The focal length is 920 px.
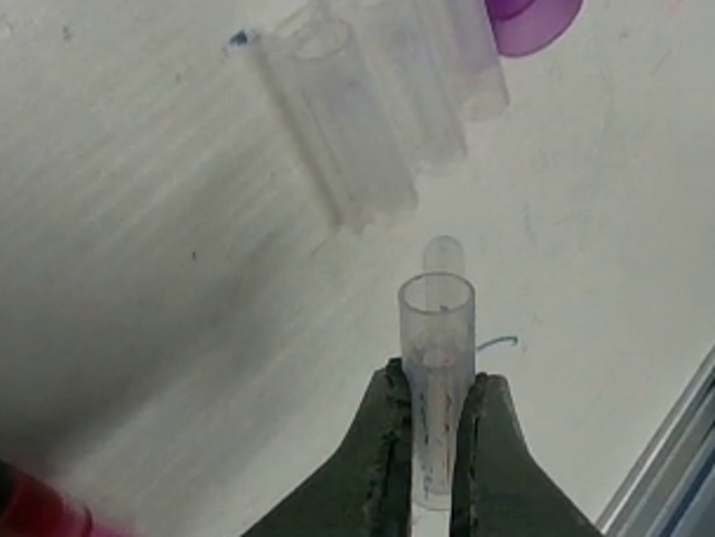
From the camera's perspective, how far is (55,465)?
0.147 m

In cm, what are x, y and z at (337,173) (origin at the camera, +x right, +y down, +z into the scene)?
(-0.3, -1.7, 16.5)

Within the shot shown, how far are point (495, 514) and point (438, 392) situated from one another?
4.2 cm

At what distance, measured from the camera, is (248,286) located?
0.532 feet

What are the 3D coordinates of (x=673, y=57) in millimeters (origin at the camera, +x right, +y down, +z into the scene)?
(89, -59, 246)

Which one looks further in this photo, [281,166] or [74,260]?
[281,166]

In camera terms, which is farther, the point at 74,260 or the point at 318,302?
the point at 318,302

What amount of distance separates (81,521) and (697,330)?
259 millimetres

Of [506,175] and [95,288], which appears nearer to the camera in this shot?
[95,288]

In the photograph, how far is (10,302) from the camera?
0.433 ft

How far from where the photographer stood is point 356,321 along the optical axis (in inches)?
7.36

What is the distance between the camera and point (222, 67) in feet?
0.463

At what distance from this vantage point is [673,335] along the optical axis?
323mm

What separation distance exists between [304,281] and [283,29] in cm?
4.7

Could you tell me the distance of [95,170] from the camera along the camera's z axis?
133 mm

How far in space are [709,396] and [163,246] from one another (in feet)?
0.960

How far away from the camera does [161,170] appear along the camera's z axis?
141 mm

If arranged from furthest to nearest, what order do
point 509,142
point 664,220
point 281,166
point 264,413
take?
1. point 664,220
2. point 509,142
3. point 264,413
4. point 281,166

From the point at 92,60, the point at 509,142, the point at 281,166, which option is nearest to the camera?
the point at 92,60

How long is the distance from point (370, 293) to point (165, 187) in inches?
2.22

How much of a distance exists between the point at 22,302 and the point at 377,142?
0.065 m

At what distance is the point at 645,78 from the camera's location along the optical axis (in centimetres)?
23.9

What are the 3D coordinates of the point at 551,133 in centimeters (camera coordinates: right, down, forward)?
(4.6, -3.2, 21.4)
